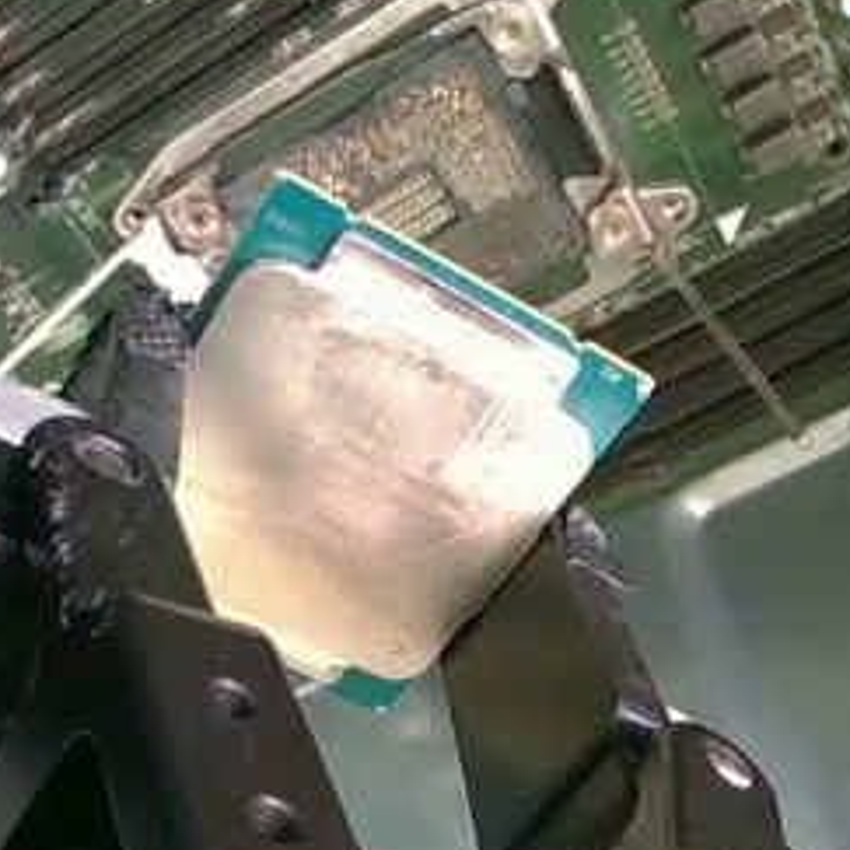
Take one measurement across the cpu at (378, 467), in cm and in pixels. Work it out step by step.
Real span ≈ 4.2 cm
Endpoints: (186, 356), (526, 552)
Span in the image = √((526 − 186)² + (552 − 356)²) = 392 px
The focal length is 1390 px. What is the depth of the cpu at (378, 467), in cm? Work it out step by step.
Depth = focal length × real span ÷ span in the image = 1390 × 4.2 ÷ 392 = 14.9 cm
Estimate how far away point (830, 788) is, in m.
0.242
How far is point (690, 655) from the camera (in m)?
0.283
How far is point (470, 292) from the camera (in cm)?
13.8
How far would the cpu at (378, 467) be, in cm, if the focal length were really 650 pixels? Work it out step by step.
Depth = focal length × real span ÷ span in the image = 650 × 4.2 ÷ 392 = 7.0 cm
